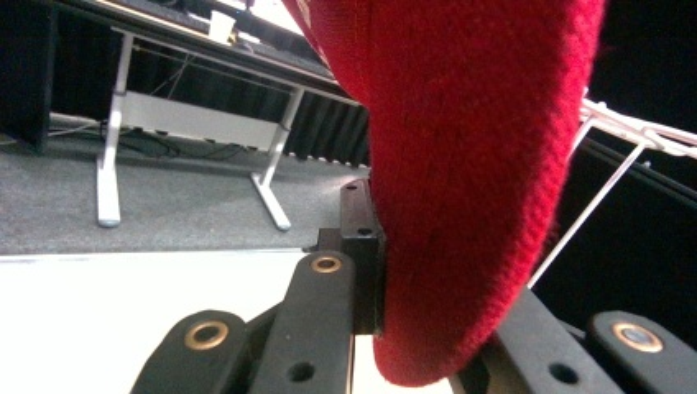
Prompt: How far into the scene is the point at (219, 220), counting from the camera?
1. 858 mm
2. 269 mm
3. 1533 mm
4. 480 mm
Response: 3

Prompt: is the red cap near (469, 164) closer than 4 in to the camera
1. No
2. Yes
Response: 2

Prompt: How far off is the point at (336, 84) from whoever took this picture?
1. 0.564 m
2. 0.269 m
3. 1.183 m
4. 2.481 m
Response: 3

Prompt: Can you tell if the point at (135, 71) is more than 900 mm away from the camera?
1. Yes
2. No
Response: 1

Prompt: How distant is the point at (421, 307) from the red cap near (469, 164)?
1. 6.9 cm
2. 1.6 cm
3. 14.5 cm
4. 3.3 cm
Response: 4

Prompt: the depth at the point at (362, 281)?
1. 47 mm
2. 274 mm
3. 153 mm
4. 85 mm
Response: 4

